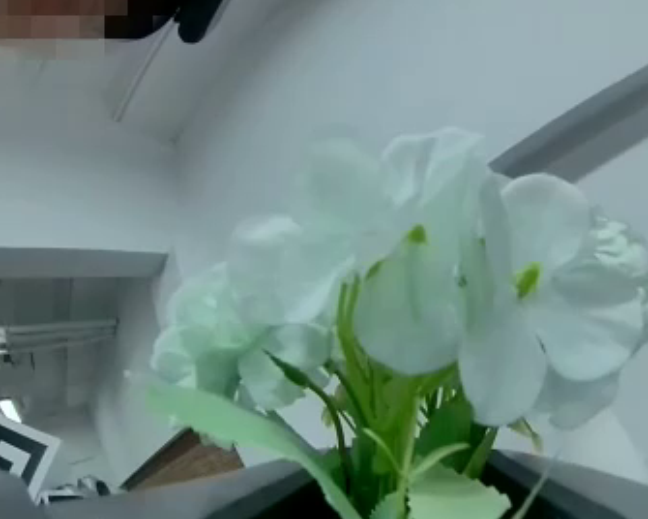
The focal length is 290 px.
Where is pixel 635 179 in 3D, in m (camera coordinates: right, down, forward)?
(0.886, -0.290, 0.546)

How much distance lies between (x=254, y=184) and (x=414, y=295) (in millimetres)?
1448

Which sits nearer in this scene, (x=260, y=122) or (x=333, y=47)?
(x=333, y=47)

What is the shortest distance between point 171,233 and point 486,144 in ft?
5.306

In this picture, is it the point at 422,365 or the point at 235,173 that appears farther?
the point at 235,173

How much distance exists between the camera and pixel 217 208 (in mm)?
1618

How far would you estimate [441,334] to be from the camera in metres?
0.068

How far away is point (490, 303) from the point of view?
0.063m

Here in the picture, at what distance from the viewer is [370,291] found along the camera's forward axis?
74 mm

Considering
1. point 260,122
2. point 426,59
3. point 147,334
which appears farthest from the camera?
point 147,334

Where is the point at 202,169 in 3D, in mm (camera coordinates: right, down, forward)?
(-729, -529, 1771)

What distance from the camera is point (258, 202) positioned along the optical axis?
1395 millimetres

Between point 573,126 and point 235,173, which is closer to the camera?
point 573,126

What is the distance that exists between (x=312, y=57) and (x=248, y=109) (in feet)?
1.429

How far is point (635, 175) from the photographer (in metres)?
0.547

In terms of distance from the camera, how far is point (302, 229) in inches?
3.42

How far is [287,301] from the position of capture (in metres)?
0.087

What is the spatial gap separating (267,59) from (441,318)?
185.1 centimetres

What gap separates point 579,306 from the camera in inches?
2.29

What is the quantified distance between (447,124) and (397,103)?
221 millimetres

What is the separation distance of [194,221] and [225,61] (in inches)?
39.75

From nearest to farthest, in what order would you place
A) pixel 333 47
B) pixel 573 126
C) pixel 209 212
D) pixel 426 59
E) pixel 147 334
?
pixel 573 126 → pixel 426 59 → pixel 333 47 → pixel 209 212 → pixel 147 334

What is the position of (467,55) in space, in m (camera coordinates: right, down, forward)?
(0.424, -0.711, 0.820)
